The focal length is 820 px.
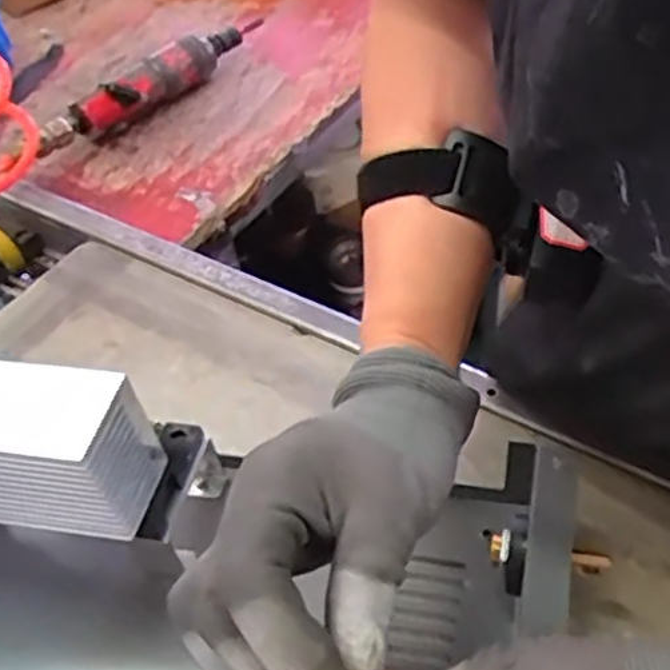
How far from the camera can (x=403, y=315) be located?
326 mm

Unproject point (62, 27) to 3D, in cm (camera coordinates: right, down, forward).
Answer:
(-29.9, -34.0, 95.8)

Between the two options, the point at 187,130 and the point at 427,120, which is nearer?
the point at 427,120

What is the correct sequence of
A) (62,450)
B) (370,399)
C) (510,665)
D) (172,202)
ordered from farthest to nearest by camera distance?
(172,202) > (62,450) > (370,399) > (510,665)

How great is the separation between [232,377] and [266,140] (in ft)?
0.941

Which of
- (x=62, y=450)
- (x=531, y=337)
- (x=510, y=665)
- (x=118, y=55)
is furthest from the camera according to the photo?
(x=118, y=55)

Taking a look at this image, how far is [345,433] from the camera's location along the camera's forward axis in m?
0.289

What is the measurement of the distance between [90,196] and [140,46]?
0.908 feet

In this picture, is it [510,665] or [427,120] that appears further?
[427,120]

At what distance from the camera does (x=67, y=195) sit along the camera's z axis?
721 millimetres

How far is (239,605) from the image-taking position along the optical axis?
0.250m

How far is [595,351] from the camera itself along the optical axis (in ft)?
1.170

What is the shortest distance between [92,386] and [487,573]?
217 mm

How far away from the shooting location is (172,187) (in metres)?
0.713

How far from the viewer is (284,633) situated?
0.806 ft

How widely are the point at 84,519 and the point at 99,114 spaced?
1.600ft

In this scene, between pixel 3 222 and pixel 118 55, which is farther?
pixel 118 55

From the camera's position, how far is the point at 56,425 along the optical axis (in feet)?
1.492

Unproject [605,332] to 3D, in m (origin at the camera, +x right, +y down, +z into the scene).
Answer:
(0.118, -0.001, 0.347)

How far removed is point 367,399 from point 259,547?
0.075 meters

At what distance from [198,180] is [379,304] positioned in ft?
1.365

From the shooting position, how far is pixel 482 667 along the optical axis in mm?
263

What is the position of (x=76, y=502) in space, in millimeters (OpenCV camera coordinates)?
(-109, 72, 362)
